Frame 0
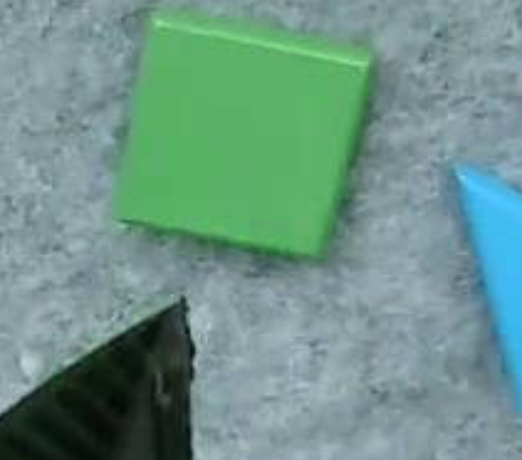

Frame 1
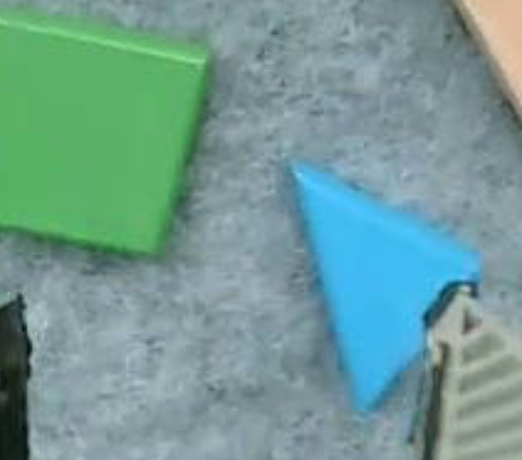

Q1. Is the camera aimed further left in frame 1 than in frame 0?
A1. no

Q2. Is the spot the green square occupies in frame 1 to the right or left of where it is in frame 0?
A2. left

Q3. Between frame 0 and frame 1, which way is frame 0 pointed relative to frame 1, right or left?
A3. left

